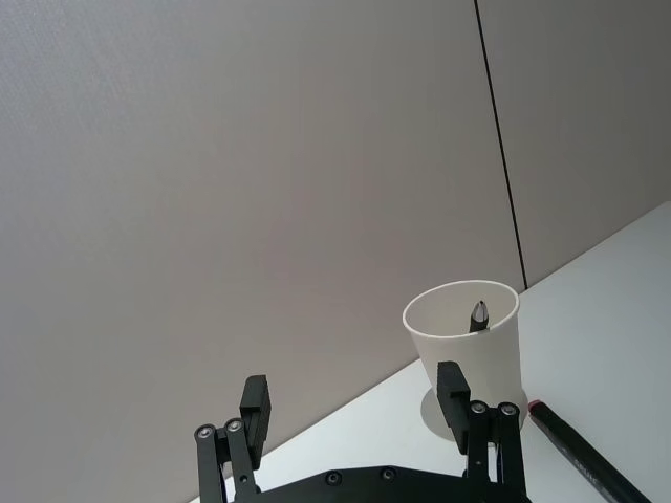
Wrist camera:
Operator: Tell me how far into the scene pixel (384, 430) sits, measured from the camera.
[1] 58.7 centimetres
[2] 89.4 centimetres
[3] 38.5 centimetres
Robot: [3] 38.5 centimetres
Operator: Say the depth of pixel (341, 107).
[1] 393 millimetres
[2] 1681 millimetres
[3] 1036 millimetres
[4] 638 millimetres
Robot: [1] 393 millimetres
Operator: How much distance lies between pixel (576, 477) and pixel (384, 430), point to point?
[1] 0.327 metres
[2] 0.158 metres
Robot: [2] 0.158 metres
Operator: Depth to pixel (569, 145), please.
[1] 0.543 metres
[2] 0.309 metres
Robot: [1] 0.543 metres
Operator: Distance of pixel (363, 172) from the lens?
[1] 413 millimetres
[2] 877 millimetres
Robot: [1] 413 millimetres
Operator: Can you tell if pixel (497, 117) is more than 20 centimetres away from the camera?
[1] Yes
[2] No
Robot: [1] Yes
